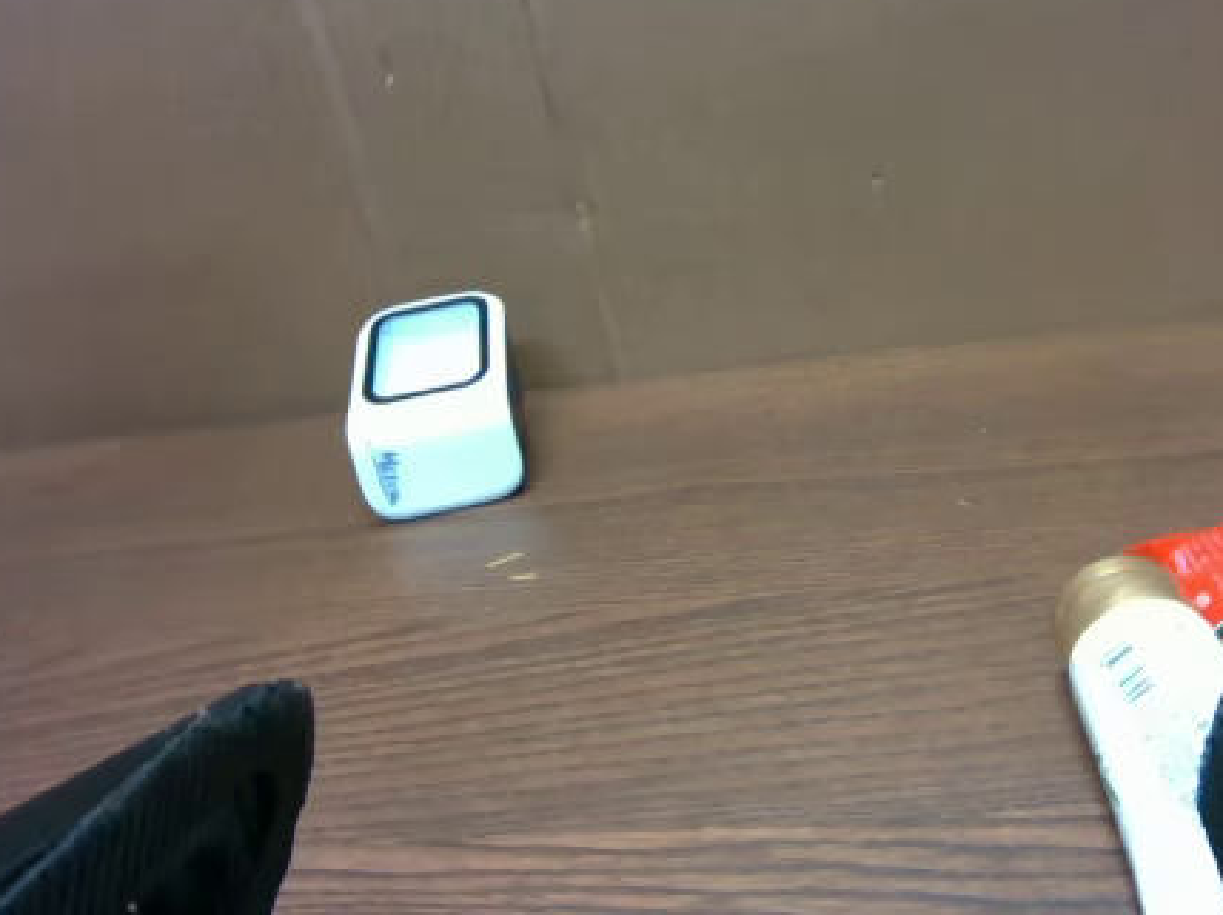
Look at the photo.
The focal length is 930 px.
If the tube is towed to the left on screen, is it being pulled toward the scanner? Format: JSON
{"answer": "yes"}
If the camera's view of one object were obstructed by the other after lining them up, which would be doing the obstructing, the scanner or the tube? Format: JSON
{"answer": "the tube"}
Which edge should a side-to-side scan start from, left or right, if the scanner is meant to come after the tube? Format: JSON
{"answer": "right"}
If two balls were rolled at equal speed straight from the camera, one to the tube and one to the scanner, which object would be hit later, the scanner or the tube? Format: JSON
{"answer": "the scanner"}
